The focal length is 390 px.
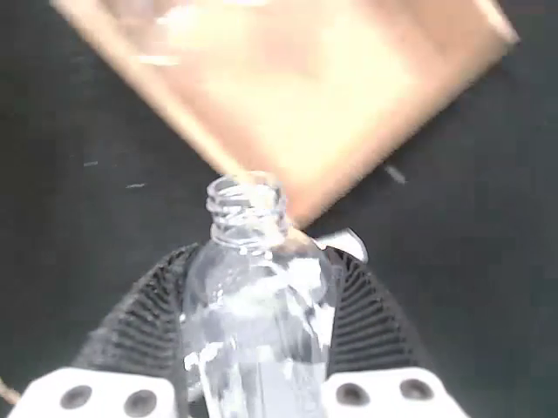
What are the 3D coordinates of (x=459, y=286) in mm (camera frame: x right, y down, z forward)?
(126, 56, 270)

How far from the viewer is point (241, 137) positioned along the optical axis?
0.773 ft

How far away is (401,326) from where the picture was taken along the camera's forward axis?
3.67 inches

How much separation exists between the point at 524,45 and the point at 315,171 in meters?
0.16

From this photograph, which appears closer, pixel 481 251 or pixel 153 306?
pixel 153 306

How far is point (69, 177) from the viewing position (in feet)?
0.74

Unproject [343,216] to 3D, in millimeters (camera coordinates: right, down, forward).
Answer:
(45, 8, 254)

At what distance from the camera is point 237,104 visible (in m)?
0.23

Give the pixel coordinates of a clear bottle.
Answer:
[248,305]

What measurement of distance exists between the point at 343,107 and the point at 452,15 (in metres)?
0.08

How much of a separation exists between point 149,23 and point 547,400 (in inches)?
14.97

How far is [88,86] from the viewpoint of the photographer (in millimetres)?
219

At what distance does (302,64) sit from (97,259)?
6.66 inches

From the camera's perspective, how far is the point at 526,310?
0.903ft

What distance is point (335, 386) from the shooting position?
7.6 centimetres

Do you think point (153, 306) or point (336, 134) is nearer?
point (153, 306)

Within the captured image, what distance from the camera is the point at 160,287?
0.348 feet
